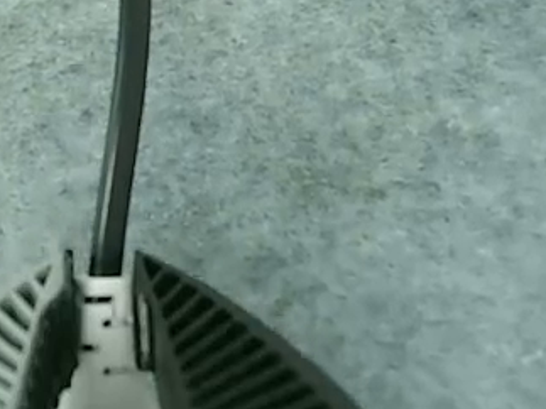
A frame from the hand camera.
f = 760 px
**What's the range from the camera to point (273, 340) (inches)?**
I'd estimate 4.3 inches.

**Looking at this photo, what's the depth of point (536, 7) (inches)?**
Somewhere near 8.3 inches.

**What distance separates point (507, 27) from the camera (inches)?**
8.2 inches, roughly.

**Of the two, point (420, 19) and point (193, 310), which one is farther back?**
I'd go with point (420, 19).

